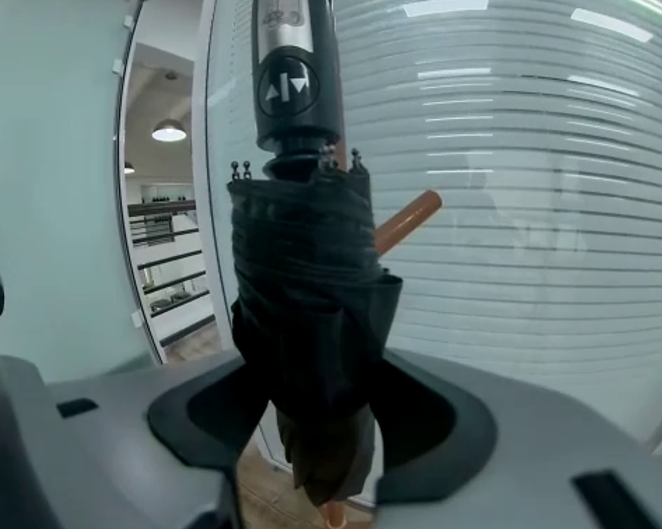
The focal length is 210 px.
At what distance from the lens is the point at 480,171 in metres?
0.19

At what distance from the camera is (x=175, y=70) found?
1335mm

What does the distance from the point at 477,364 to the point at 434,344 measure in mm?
67

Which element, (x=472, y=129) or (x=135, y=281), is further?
(x=135, y=281)

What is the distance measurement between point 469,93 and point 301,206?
0.26 metres

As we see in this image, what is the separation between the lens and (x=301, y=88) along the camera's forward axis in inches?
2.84

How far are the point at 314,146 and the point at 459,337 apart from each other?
28.0 centimetres

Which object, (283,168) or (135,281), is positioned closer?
(283,168)

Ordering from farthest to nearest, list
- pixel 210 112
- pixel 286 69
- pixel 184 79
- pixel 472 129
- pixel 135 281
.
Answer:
pixel 184 79 > pixel 135 281 > pixel 210 112 > pixel 472 129 > pixel 286 69

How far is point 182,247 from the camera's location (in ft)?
5.80

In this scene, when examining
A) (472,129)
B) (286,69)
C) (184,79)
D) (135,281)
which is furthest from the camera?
(184,79)

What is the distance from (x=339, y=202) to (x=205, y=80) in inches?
19.50

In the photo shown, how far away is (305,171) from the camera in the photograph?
0.08 metres

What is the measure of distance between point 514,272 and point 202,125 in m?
0.56

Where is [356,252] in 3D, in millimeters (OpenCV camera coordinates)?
(9, -4, 76)

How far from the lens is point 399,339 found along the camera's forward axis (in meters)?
0.28

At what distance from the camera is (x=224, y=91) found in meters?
0.30

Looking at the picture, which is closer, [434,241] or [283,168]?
[283,168]

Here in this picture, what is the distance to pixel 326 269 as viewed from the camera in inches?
2.86

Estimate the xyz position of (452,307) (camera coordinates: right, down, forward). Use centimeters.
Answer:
(15.0, 5.4, 24.3)

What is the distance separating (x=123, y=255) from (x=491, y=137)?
1347mm

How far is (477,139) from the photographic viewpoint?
0.597 feet

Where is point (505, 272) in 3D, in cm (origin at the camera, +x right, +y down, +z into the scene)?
(19.9, 1.2, 20.6)
